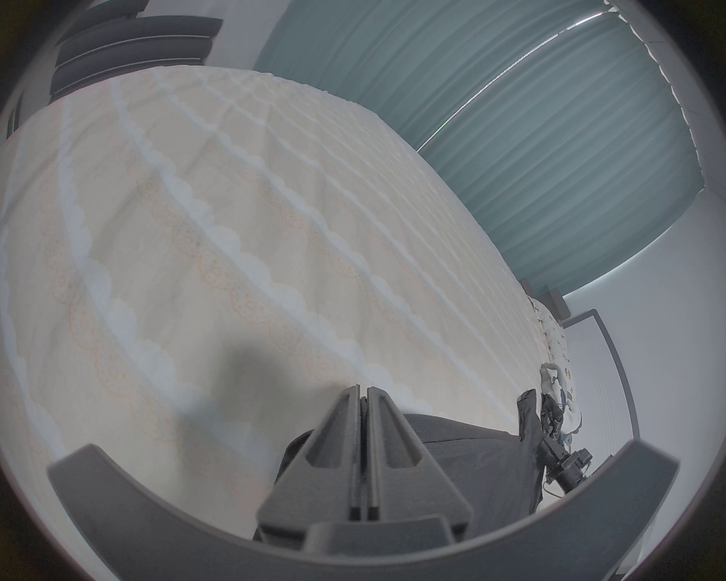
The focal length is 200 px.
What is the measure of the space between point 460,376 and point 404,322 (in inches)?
3.99

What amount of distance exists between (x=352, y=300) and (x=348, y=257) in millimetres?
41

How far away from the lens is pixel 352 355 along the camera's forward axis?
130mm

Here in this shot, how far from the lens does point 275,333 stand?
105mm

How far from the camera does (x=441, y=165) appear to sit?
1.134 meters

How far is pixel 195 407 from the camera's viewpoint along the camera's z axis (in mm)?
65

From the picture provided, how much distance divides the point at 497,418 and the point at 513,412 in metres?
0.091

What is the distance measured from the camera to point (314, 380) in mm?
107

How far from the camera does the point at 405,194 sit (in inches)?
13.95

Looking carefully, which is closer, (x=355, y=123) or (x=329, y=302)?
(x=329, y=302)

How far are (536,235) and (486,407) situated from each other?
1.572m

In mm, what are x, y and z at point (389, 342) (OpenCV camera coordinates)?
(22, 42, 156)

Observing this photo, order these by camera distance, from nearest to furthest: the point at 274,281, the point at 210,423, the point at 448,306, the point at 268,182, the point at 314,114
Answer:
the point at 210,423
the point at 274,281
the point at 268,182
the point at 448,306
the point at 314,114

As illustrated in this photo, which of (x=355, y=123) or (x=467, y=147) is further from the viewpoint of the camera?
(x=467, y=147)

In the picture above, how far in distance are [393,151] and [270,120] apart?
1.413 ft

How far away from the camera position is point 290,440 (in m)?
0.083

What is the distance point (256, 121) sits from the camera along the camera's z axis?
0.604 feet

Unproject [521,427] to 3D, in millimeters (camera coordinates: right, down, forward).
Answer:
(291, 250, 248)

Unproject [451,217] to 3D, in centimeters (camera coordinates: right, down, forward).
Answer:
(26.1, -21.3, 52.5)

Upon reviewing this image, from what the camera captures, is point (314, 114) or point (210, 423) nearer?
point (210, 423)

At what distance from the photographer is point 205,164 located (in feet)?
0.384

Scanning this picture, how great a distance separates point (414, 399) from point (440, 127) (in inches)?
57.95

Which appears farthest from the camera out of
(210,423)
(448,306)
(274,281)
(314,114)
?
(314,114)
